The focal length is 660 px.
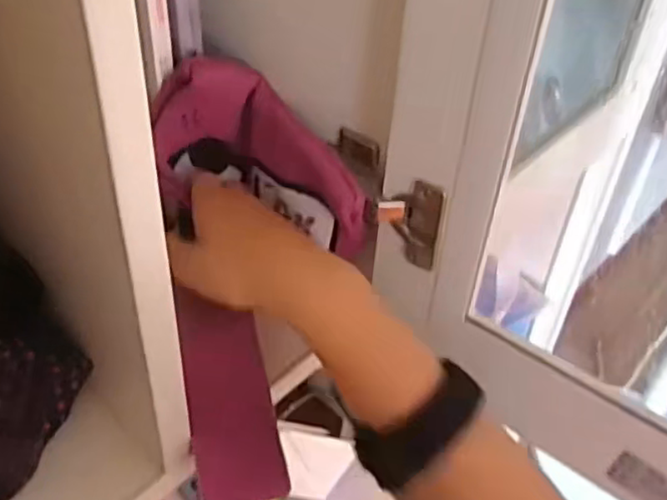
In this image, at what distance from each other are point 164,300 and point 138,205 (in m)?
0.059

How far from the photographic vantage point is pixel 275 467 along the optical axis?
15.59 inches

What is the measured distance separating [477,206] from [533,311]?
52.8cm

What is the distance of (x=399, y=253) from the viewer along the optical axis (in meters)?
0.424

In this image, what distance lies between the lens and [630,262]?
2.256m

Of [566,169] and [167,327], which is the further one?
[566,169]

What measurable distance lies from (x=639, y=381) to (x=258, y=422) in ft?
4.621

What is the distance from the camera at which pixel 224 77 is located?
0.431 meters

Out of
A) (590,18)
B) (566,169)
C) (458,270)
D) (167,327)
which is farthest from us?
(590,18)

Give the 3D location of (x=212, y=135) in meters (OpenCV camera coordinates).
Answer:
(-0.084, -0.079, 0.449)

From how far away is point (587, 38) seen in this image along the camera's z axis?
1.134m

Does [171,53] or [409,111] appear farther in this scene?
[171,53]

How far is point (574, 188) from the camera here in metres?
0.780

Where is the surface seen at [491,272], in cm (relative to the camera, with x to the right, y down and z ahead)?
(17.9, 2.5, 80.5)

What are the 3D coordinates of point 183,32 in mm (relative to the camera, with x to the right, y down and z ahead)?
(-96, -139, 407)

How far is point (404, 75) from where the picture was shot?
356mm

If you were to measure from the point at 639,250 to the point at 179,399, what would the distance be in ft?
7.037

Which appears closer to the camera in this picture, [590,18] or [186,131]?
[186,131]

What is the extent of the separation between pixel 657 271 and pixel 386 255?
2.014m

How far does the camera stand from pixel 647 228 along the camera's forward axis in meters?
2.195

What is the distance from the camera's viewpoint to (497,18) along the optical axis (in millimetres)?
308

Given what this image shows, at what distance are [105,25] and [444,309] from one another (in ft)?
0.922

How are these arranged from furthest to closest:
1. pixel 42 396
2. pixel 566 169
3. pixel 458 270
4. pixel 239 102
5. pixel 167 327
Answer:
pixel 566 169 > pixel 239 102 > pixel 458 270 > pixel 42 396 > pixel 167 327
